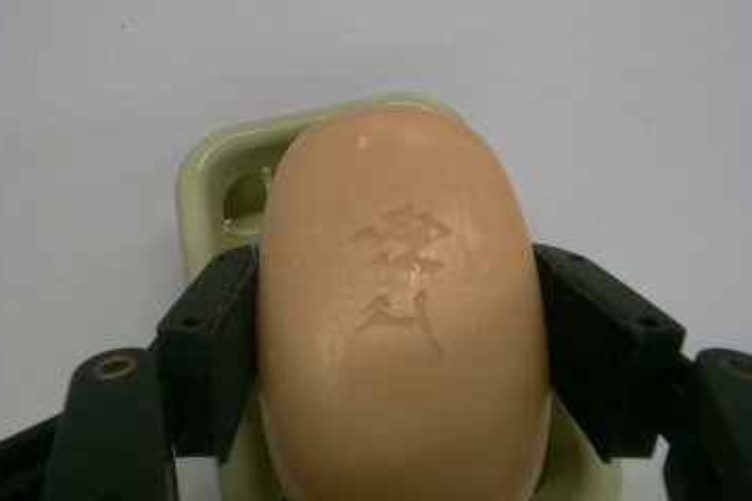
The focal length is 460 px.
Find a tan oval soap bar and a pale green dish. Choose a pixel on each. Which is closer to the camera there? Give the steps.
Tan oval soap bar: at (404, 376), depth ≈ 7.1 cm
Pale green dish: at (228, 170), depth ≈ 12.7 cm
Comparison: 7.1 < 12.7
Closer: tan oval soap bar
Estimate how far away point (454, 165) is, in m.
0.084
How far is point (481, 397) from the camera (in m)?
0.071
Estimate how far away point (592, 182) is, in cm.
16.0
